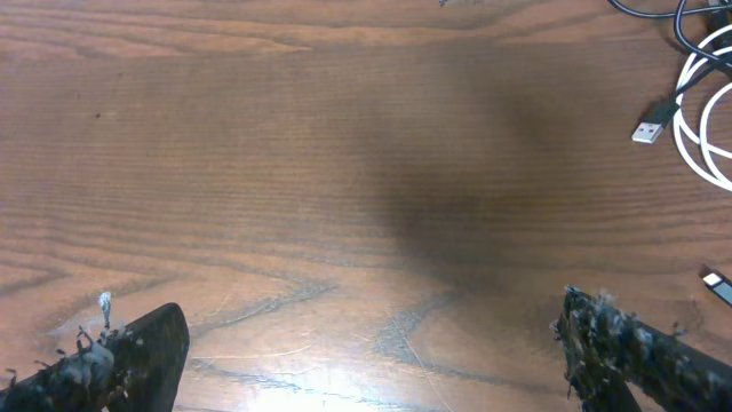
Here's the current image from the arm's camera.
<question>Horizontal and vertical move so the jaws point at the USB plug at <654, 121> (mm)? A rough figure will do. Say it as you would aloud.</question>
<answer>right one hundred ninety-four millimetres, then up twenty millimetres</answer>
